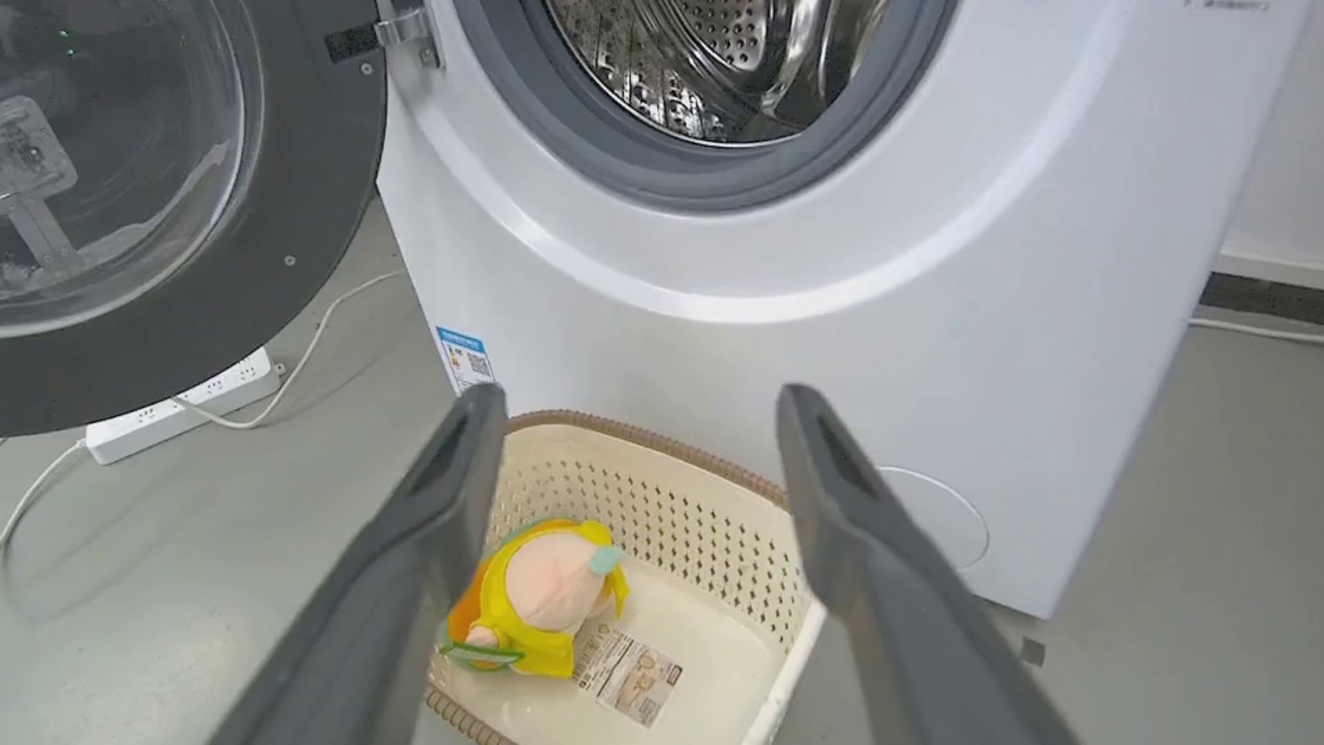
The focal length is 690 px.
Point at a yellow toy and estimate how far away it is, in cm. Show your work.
Position in the image: (548, 581)
Edge pixels: (487, 670), (600, 523)
Span in pixels = √((600 - 487)² + (670 - 523)²) = 185 px
Physical span ≈ 12.9 cm
Distance from the camera = focal length × physical span / span in pixels = 690 × 12.9 / 185 = 48.1 cm
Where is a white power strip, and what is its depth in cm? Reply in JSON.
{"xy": [240, 390], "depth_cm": 90.3}
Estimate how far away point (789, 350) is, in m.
0.474
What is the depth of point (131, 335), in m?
0.465
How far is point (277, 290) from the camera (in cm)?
51.3
